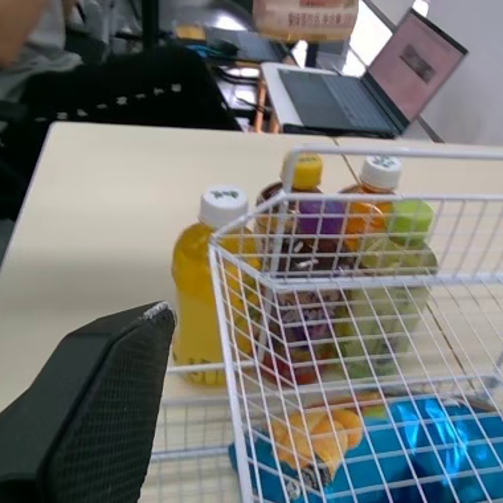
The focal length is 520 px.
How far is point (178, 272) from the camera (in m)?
0.35
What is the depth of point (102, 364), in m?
0.07
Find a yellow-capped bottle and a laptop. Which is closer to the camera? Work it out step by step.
Yellow-capped bottle: pixel (224, 204), depth: about 33.4 cm
Laptop: pixel (377, 105), depth: about 116.3 cm
Comparison: 33.4 < 116.3
Closer to the camera: yellow-capped bottle
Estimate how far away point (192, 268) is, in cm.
34.5
